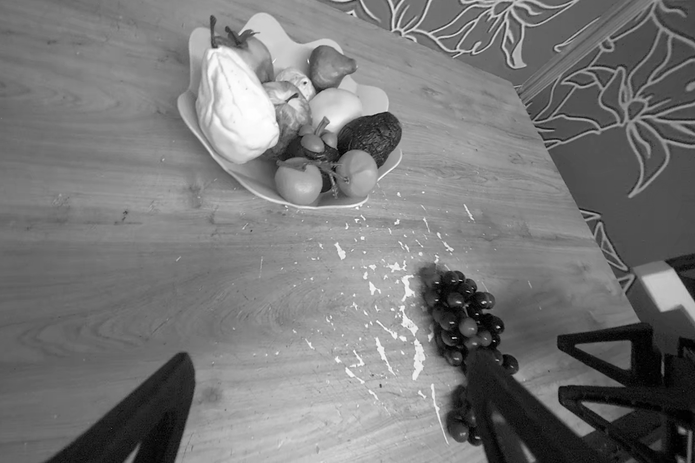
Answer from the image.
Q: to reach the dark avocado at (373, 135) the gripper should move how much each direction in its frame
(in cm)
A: 4.8 centimetres to the right, then 2.0 centimetres up, then 22.8 centimetres forward.
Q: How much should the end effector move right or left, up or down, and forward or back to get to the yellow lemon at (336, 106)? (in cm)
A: 1.1 centimetres to the right, then 4.2 centimetres up, then 27.4 centimetres forward.
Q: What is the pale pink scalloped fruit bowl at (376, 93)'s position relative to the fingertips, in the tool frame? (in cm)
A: 6.6 centimetres to the right, then 4.8 centimetres up, then 33.9 centimetres forward.
